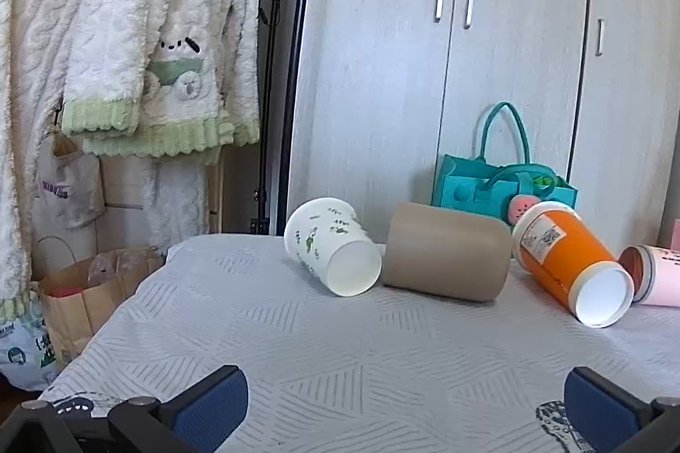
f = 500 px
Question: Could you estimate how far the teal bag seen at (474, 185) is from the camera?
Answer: 37.2 inches from the camera.

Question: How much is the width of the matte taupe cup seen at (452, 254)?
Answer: 4.0 inches or so.

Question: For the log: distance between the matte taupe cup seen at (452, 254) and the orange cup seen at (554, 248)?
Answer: ~4.1 inches

